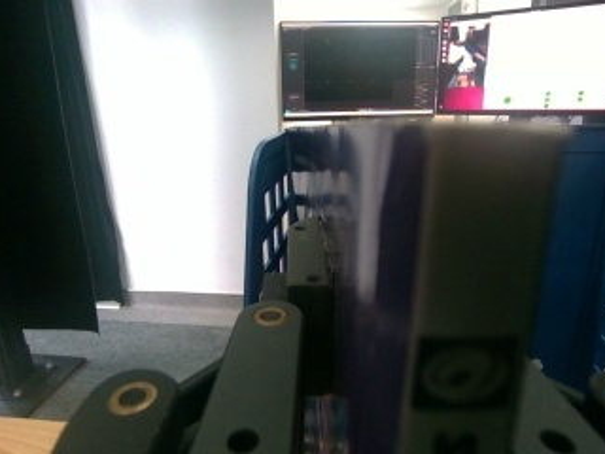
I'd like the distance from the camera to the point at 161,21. about 159.9 centimetres
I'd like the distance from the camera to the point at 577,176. about 21.0 centimetres
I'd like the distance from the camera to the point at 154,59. about 163.7 centimetres
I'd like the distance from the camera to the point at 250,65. about 161.7 centimetres
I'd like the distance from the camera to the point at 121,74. about 166.1 centimetres
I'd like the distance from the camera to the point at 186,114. about 168.2 centimetres
